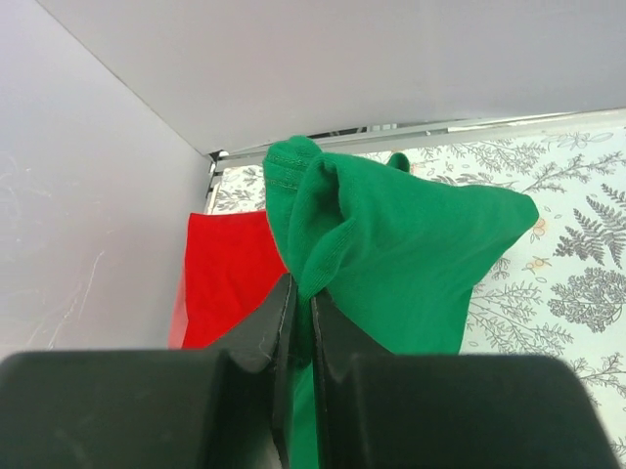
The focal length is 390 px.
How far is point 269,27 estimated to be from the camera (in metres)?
0.401

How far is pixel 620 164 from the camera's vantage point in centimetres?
37.8

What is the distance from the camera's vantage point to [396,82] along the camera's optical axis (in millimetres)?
452

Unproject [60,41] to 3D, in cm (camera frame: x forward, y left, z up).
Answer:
(42.0, 27.2, 21.8)

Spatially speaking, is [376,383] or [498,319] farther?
[498,319]

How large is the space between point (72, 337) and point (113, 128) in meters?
0.257

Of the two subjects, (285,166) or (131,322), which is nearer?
(285,166)

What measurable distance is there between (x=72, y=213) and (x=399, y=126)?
1.369ft

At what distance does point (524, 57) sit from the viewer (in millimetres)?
386

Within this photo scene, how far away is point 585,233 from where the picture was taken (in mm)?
365

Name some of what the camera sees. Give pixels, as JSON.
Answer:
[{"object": "green cloth", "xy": [412, 255]}]

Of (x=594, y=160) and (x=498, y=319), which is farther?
(x=594, y=160)

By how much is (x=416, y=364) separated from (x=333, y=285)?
104 mm

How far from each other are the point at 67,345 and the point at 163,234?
0.634 ft

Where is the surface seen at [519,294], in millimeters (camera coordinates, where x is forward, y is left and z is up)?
(366, -207, -54)

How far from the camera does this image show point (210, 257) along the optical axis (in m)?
0.457

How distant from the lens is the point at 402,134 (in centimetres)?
50.2

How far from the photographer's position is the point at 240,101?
0.516 metres
